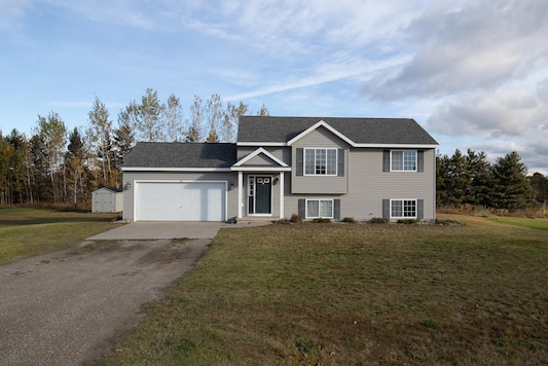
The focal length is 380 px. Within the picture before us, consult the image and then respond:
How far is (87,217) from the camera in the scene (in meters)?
28.1

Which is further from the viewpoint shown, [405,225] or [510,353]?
[405,225]

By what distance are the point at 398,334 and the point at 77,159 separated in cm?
4466

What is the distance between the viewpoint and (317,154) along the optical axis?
20891 mm

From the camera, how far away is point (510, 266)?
959 centimetres

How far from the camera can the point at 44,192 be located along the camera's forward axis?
154 feet

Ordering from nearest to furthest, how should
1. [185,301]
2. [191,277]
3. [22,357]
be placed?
[22,357] → [185,301] → [191,277]

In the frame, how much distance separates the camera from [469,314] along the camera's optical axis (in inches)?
237

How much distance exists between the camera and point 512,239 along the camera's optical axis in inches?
596

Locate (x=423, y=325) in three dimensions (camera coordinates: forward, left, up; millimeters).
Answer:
(5522, -2155, -2057)

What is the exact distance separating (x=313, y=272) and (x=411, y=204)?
14353mm

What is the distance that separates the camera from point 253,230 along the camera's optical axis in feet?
56.0

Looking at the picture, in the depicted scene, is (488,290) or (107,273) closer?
(488,290)

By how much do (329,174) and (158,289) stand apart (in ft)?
47.6

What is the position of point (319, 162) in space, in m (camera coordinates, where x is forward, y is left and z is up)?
(20.86, -2.46, 1.09)

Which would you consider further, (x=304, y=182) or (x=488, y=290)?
(x=304, y=182)

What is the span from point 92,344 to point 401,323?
4220 millimetres

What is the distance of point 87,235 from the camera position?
1572 cm

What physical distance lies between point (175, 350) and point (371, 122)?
69.6 ft

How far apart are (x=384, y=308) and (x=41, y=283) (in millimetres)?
6985

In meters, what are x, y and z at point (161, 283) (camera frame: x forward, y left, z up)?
(8.08, 2.35, -2.10)

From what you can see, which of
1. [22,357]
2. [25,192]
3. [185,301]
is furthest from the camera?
[25,192]

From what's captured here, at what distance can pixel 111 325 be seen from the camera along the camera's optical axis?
552cm
